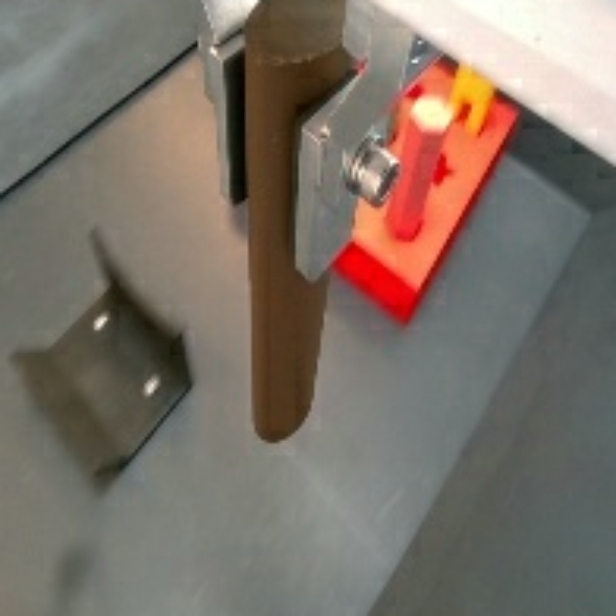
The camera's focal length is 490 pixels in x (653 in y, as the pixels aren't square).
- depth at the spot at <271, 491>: 416 millimeters
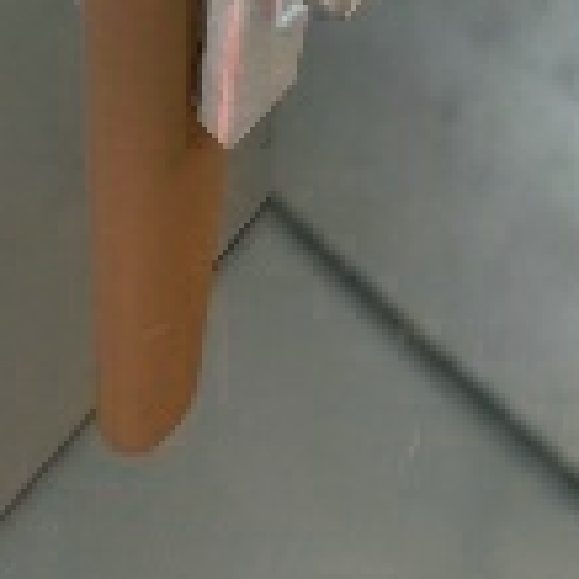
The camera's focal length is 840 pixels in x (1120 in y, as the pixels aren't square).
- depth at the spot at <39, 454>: 413 millimeters
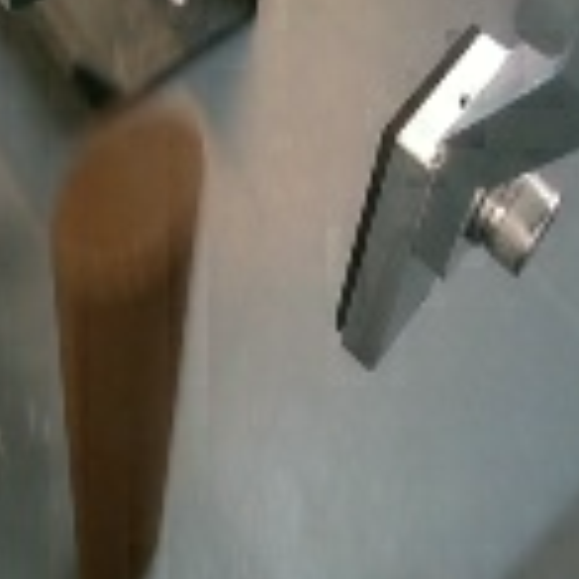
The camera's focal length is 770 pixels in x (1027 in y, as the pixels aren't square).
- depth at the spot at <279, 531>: 273 millimeters
